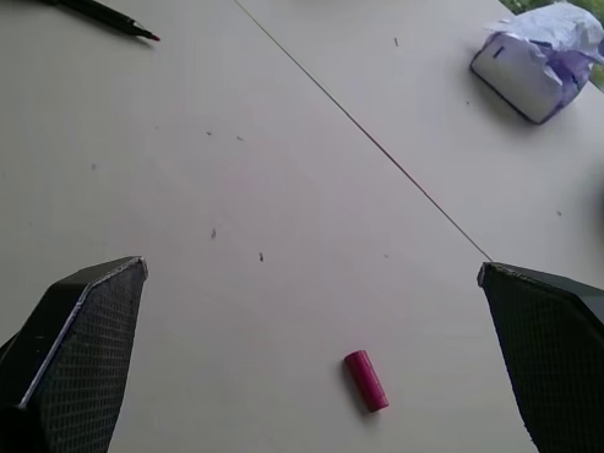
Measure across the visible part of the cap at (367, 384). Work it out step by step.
True size ≈ 3.2 cm
Edge pixels: (353, 353), (379, 409)
Size in pixels = √((379 − 353)² + (409 − 353)²) = 62 px
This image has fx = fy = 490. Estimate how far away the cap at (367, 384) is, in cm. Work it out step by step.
Depth = focal length × true size / size in pixels = 490 × 3.2 / 62 = 25.3 cm
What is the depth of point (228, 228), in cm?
29.7
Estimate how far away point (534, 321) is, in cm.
8.3
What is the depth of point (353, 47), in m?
0.45
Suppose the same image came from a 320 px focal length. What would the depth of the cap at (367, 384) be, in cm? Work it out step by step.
Depth = focal length × true size / size in pixels = 320 × 3.2 / 62 = 16.5 cm
